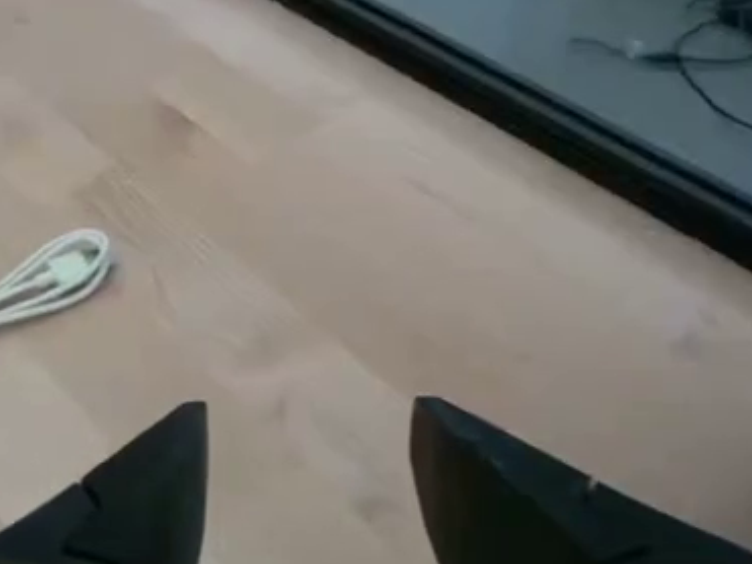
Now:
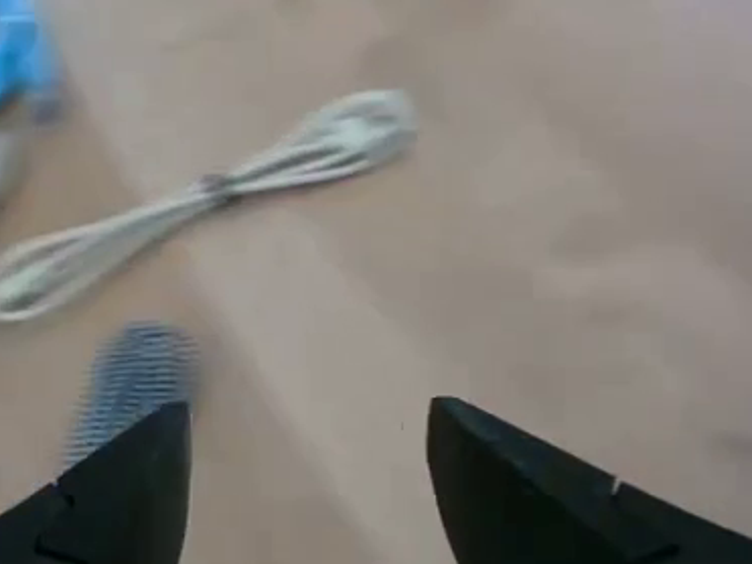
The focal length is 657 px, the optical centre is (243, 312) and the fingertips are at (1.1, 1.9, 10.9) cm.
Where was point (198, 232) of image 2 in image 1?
out of view
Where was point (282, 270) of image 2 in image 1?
[7, 403]
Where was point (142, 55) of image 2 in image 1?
out of view
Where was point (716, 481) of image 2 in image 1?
[363, 544]
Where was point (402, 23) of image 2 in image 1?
[111, 160]
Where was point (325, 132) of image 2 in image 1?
[42, 269]
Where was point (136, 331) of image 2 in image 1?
out of view
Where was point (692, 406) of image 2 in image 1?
[345, 485]
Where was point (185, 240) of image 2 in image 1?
out of view
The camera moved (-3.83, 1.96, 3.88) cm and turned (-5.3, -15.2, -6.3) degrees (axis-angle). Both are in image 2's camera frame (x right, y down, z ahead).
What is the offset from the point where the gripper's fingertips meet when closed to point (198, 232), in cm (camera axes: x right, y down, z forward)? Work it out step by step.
Match in image 1: out of view, so can't triangulate
Estimated depth ≈ 25.1 cm
Right of the camera = (x - centre x) * depth / focal length = (198 - 243) * 25.1 / 657 = -1.7 cm
Down from the camera = (y - centre y) * depth / focal length = (232 - 312) * 25.1 / 657 = -3.1 cm
Offset = (right, down, depth) - fingertips = (-1.7, -3.1, 25.1) - (1.1, 1.9, 10.9) = (-2.8, -5.0, 14.2) cm
Between the fingers? no
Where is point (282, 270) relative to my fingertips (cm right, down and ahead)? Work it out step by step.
Match in image 1: (7, 403)
Lens distortion: small
Corrected for the turn = (7, 403) rotated by (5.3, 15.2, 6.3) degrees = (187, 323)
Shift in x = 187 - 282 = -95 px
Pixels from centre = 187 - 243 = -56 px
Depth = (focal length * move right - pixels from centre * move ahead) / shift = (657 * (-3.83) - (-56) * 3.88) / (-95) = (-2516.31 - (-217.28)) / (-95) = -2299.03 / (-95) = 24.2 cm
Right of the camera = (x - centre x) * depth / focal length = (282 - 243) * 24.2 / 657 = 1.4 cm
Down from the camera = (y - centre y) * depth / focal length = (270 - 312) * 24.2 / 657 = -1.5 cm
Offset = (right, down, depth) - fingertips = (1.4, -1.5, 24.2) - (1.1, 1.9, 10.9) = (0.3, -3.4, 13.3) cm
Between the fingers? no
